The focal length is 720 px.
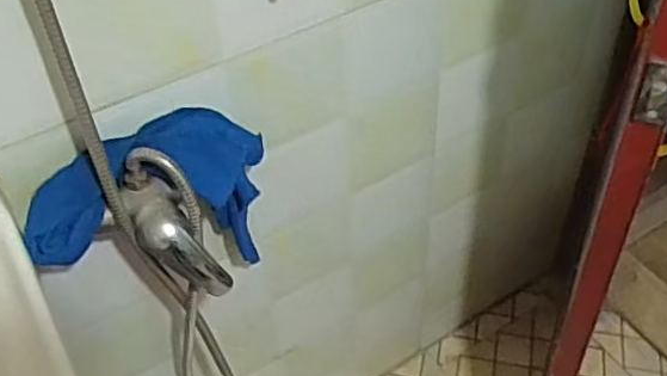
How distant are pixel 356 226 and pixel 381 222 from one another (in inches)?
2.23

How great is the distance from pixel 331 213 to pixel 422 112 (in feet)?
0.638

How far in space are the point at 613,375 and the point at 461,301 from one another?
0.320 m

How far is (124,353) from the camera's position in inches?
37.51

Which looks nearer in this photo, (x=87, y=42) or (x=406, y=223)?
(x=87, y=42)

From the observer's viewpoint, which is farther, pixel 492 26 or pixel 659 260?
pixel 659 260

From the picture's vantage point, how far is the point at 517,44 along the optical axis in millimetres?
1030

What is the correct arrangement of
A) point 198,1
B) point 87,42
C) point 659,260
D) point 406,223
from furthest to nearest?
point 659,260 → point 406,223 → point 198,1 → point 87,42

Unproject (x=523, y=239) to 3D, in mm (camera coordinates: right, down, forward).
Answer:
(360, 97, 1374)

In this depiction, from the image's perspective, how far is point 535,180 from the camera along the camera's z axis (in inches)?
50.19

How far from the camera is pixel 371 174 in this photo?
104.8 cm

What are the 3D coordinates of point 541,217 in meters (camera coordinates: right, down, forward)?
(0.387, 0.055, 1.350)

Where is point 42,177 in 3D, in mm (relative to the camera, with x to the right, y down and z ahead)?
(-292, -11, 723)

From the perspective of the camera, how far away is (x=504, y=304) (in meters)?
1.538

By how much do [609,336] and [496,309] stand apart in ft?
0.738

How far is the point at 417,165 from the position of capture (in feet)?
3.588

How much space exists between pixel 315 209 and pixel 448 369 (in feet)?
1.951

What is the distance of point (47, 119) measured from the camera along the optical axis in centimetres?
69.9

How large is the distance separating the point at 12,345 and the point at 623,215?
1.815 feet

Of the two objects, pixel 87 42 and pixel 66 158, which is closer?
pixel 87 42

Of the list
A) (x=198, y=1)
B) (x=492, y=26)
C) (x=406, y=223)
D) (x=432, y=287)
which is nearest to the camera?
(x=198, y=1)

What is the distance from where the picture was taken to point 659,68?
0.541m

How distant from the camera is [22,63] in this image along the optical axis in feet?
2.156
